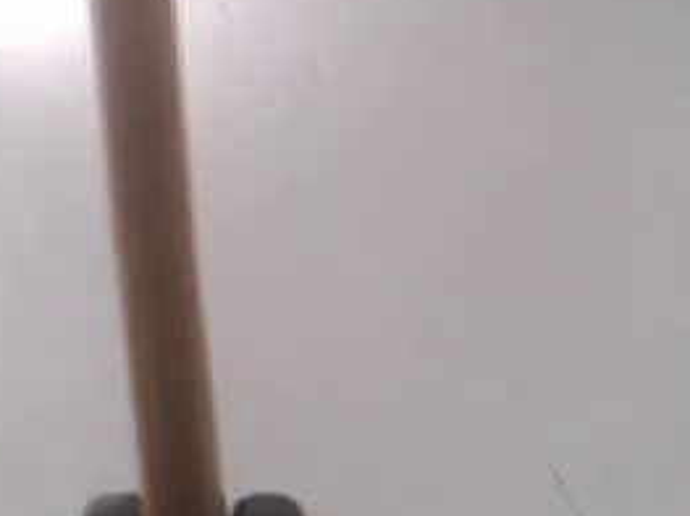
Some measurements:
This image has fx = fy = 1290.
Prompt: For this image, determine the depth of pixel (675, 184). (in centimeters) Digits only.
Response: 28.9

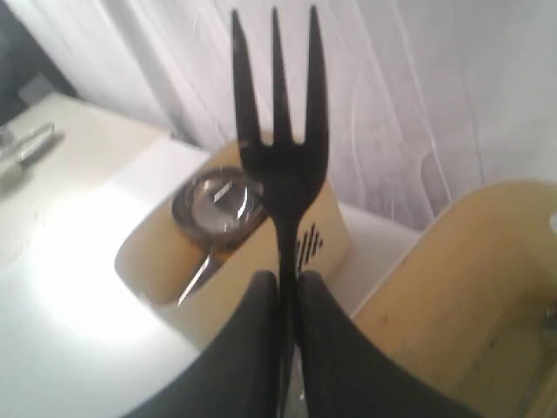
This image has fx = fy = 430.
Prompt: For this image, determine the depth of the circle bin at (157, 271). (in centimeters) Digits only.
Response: 48.8

